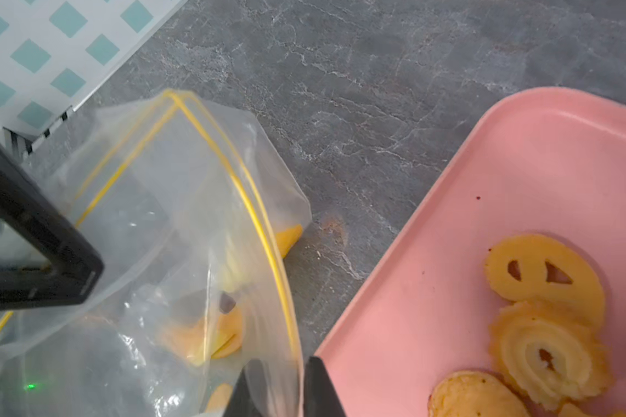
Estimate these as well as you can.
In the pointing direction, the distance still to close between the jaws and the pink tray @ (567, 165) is 10.7cm.
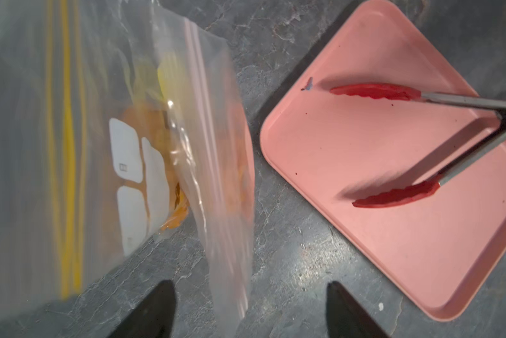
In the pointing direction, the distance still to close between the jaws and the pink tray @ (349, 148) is 16.8cm.
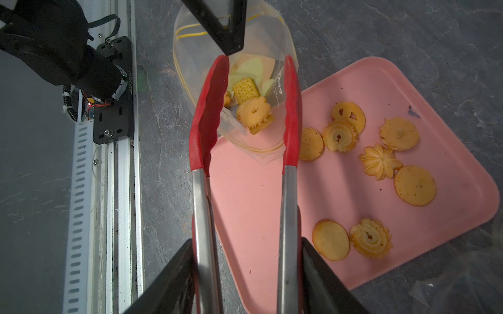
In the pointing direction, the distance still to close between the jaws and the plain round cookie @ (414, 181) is 10.9cm.
